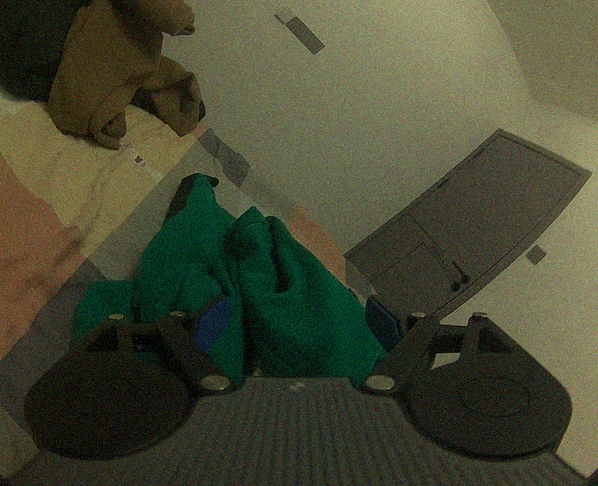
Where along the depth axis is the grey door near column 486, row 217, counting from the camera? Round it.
1.46 m or so.
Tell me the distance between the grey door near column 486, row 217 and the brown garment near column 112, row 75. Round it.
1.86 m or so.
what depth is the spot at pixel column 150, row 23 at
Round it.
Maybe 0.31 m.
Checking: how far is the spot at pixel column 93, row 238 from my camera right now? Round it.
Depth: 0.23 m.
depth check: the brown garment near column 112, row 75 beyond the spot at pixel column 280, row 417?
yes
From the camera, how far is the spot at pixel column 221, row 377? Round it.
Estimated at 0.06 m.
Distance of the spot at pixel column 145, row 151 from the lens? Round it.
The spot at pixel column 145, row 151 sits about 0.40 m away.
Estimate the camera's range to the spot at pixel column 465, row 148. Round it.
Around 1.81 m.
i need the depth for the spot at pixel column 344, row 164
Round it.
Looks like 1.81 m.
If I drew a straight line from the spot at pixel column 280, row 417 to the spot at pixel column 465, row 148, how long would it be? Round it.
My estimate is 2.32 m.
